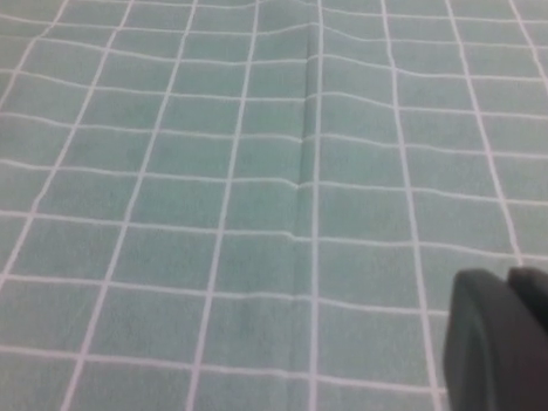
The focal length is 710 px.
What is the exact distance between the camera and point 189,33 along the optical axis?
495mm

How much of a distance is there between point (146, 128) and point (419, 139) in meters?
0.16

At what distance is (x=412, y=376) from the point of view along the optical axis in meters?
0.29

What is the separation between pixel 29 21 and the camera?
19.49 inches

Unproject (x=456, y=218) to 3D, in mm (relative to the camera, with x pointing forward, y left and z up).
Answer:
(364, -91, -6)

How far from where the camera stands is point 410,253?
0.34 metres

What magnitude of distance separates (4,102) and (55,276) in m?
0.15

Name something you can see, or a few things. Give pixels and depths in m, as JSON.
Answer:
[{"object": "cloth", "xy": [217, 134], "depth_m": 0.409}]

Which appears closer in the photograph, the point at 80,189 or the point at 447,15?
the point at 80,189

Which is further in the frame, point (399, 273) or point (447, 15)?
point (447, 15)

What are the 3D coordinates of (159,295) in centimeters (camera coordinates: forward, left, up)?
(31.8, 5.2, -4.1)

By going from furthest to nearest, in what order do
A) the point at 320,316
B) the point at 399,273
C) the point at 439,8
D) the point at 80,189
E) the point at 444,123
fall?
1. the point at 439,8
2. the point at 444,123
3. the point at 80,189
4. the point at 399,273
5. the point at 320,316

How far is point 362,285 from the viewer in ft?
1.08

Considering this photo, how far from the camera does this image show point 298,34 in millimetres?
497

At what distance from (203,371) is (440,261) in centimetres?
12.6

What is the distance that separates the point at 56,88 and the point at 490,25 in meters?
0.31

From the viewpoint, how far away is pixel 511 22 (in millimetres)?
520

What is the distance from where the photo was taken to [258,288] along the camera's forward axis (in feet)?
1.06
